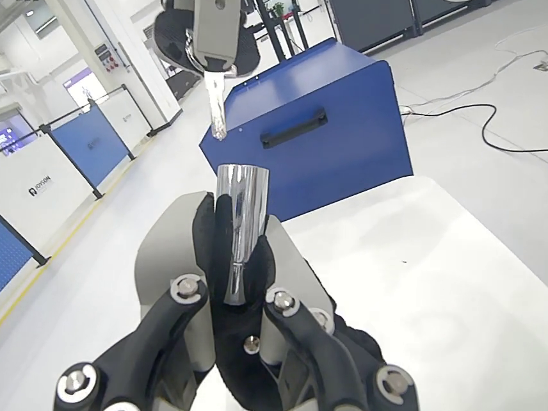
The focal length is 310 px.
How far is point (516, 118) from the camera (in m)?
1.534
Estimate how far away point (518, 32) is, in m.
2.294
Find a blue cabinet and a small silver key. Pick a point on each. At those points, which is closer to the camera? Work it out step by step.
Blue cabinet: pixel (314, 136), depth ≈ 64.4 cm
Small silver key: pixel (216, 107), depth ≈ 16.6 cm
Compare the depths: 16.6 < 64.4
Closer to the camera: small silver key
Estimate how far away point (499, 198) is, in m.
1.218
